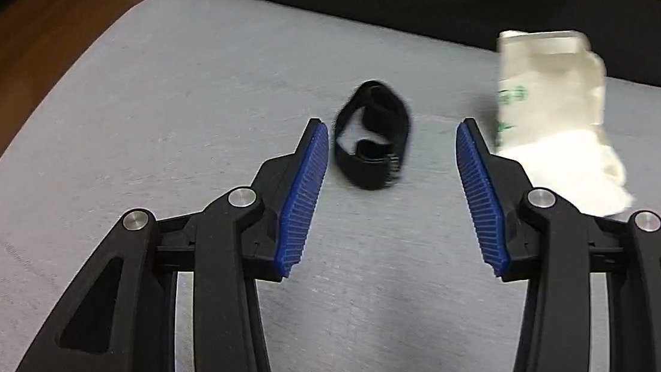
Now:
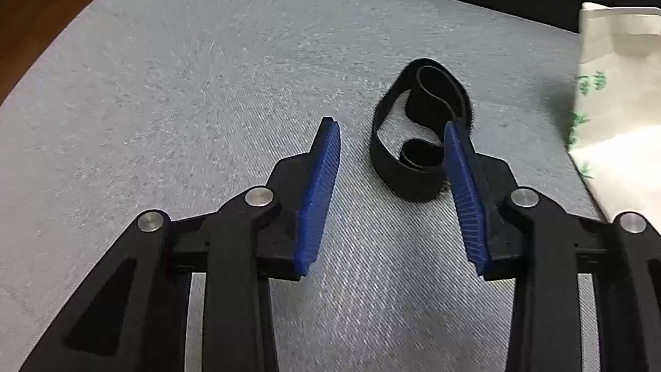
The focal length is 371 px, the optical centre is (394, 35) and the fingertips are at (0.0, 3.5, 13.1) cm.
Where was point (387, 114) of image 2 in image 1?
[346, 126]
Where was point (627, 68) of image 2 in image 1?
[547, 82]
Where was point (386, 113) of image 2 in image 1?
[344, 125]
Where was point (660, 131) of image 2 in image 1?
[584, 135]
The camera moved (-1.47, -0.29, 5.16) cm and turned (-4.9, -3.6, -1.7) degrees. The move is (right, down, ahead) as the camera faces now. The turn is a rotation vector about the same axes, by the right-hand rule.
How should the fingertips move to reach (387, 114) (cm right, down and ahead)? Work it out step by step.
Same point in image 1: (346, 126)
Lens distortion: too large to triangulate
Estimated depth ≈ 17.7 cm
Right of the camera = (x − centre x) × depth / focal length = (387 − 394) × 17.7 / 371 = -0.3 cm
Down from the camera = (y − centre y) × depth / focal length = (114 − 35) × 17.7 / 371 = 3.8 cm
Offset = (right, down, depth) − fingertips = (-0.3, 3.8, 17.7) − (0.0, 3.5, 13.1) = (-0.3, 0.3, 4.6) cm
Would the fingertips close on that exact spot? no
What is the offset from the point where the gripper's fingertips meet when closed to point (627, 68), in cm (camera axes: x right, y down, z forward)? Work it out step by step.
Same point in image 1: (547, 82)
Lens distortion: too large to triangulate
Estimated depth ≈ 18.3 cm
Right of the camera ≈ 13.5 cm
Down from the camera ≈ 1.9 cm
Offset = (right, down, depth) − fingertips = (13.5, 1.9, 18.3) − (0.0, 3.5, 13.1) = (13.5, -1.6, 5.2) cm
Would the fingertips close on that exact spot? no
